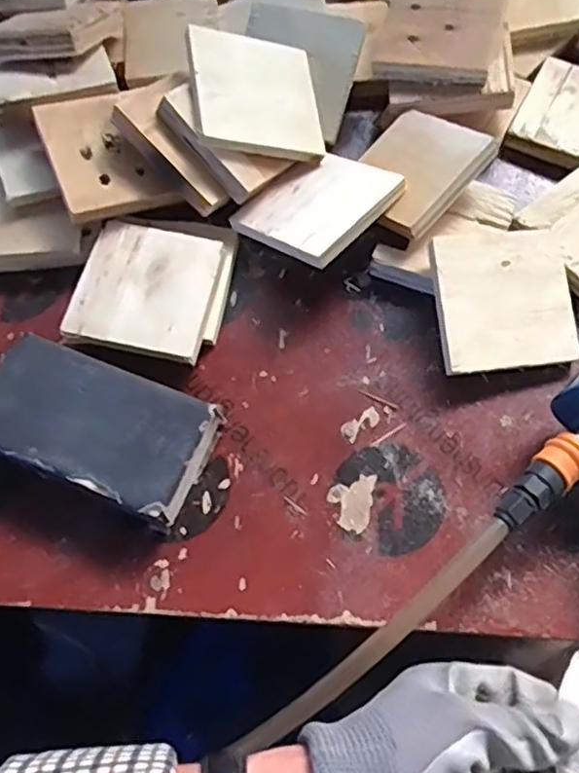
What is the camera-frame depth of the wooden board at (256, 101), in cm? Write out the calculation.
Opposite edges: (191, 95), (315, 95)
True size parallel to the image plane ≈ 8.8 cm
Size in the image = 315 - 191 = 124 px
Focal length ≈ 670 px
Distance = focal length · true size / size in the image = 670 · 8.8 / 124 = 47.5 cm
